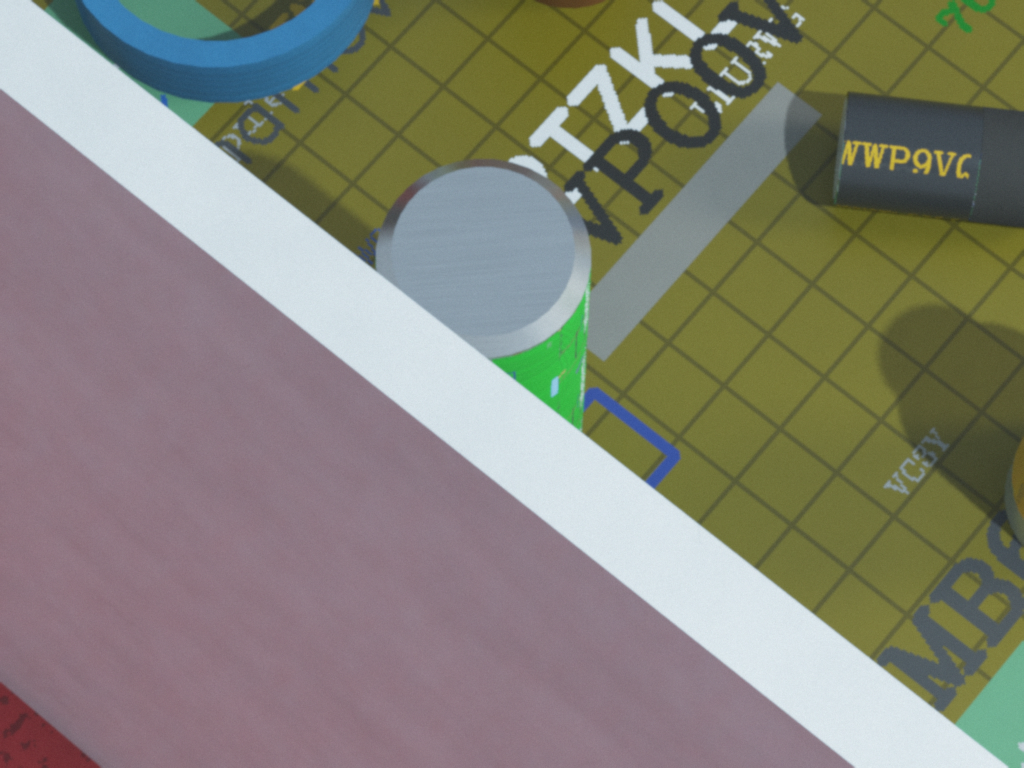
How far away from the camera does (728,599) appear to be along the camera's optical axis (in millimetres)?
695

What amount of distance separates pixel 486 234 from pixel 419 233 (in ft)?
0.05

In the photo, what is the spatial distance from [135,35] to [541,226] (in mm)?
192

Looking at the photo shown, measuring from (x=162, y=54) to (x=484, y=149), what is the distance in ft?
0.32

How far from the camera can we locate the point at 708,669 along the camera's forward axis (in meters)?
0.70

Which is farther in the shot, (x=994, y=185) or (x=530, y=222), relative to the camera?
(x=994, y=185)

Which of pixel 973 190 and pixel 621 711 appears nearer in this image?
pixel 621 711

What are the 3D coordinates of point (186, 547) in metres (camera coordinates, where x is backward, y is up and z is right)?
(-1.013, -0.050, -0.099)

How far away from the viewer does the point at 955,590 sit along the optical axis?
92.5 centimetres

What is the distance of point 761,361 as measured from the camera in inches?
37.36

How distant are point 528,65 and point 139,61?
0.11 meters

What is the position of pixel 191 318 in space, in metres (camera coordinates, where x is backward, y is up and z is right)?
(-0.780, 0.015, -0.075)

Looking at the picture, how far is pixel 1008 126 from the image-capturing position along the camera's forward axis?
36.97 inches

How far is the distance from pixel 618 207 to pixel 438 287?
0.16 metres

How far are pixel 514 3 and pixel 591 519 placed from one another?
320 mm

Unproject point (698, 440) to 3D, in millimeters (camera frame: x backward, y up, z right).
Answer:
(-941, -16, 53)

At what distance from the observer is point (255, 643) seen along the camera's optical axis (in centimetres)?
106.0

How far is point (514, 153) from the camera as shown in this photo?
972 millimetres

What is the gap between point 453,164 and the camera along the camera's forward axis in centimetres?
82.7

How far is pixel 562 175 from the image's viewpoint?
0.97 m
